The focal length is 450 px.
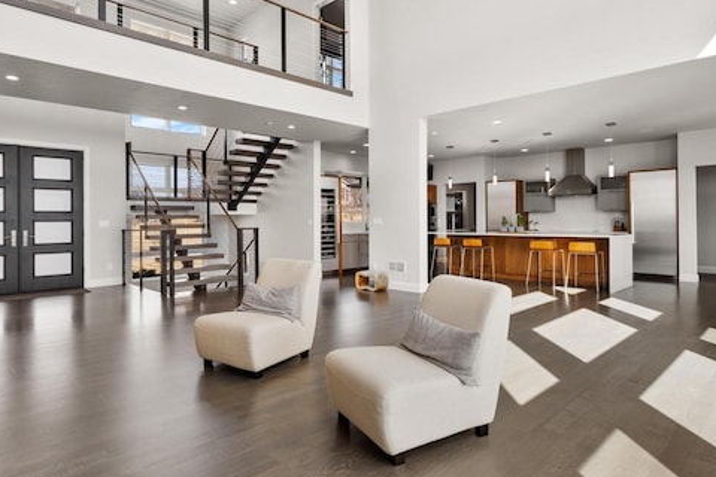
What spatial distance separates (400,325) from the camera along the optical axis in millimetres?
5311

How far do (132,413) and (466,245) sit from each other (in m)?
7.24

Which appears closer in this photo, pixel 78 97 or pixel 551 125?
pixel 78 97

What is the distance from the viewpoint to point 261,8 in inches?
425

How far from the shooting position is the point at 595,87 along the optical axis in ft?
18.9

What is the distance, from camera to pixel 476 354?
8.35 feet

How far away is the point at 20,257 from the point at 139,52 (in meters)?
4.74

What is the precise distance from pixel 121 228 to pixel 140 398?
645 centimetres

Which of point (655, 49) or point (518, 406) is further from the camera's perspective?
point (655, 49)

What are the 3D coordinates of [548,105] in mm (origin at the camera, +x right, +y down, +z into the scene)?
(2789, -1969, 6598)

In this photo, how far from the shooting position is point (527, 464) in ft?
7.77

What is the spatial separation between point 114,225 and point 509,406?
8087 millimetres

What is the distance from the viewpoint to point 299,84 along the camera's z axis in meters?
6.92

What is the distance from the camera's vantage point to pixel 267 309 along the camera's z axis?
399cm

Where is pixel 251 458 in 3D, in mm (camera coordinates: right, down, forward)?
(-560, 1147, 2409)

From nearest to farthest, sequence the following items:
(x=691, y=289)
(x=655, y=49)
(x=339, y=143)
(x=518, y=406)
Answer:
(x=518, y=406) → (x=655, y=49) → (x=691, y=289) → (x=339, y=143)

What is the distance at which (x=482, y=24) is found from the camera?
255 inches

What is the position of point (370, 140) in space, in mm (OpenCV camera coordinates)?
(227, -1796, 8189)

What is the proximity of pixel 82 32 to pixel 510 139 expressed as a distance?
778cm

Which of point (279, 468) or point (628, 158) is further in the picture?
point (628, 158)

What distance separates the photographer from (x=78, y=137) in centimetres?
816

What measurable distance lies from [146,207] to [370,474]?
27.4ft

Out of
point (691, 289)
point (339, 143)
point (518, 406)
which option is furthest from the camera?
point (339, 143)
